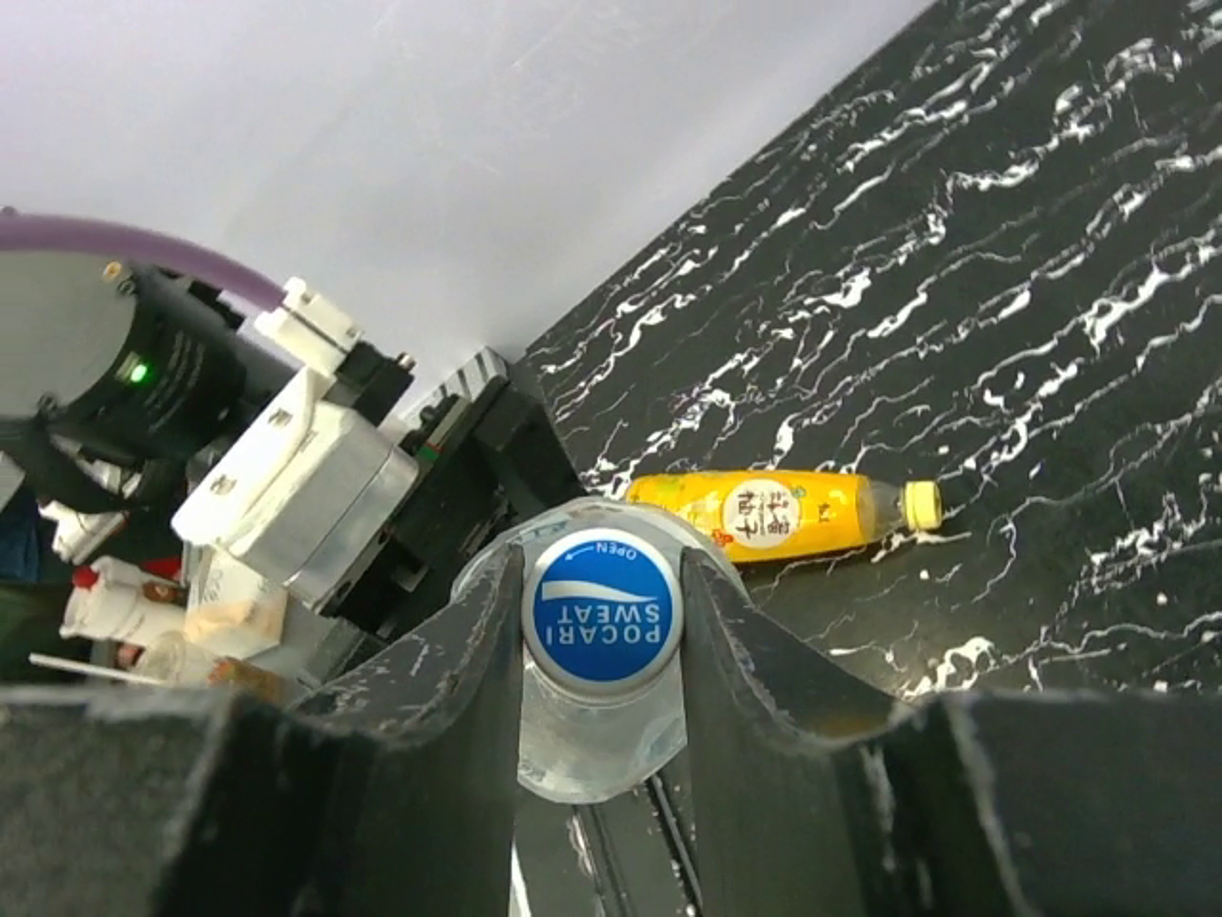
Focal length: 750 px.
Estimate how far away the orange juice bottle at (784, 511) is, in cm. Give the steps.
Physical span ≈ 5.9 cm
Edges: (783, 473), (786, 559)
Span in pixels = √((786 - 783)² + (559 - 473)²) = 86 px
Depth = focal length · physical span / span in pixels = 750 · 5.9 / 86 = 51.5 cm
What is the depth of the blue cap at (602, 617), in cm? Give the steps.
Physical span ≈ 2.9 cm
Edges: (602, 528), (602, 696)
Span in pixels = 696 - 528 = 168 px
Depth = focal length · physical span / span in pixels = 750 · 2.9 / 168 = 12.9 cm
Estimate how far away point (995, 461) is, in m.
0.490
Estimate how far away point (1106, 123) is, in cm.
55.5
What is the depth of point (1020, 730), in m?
0.033
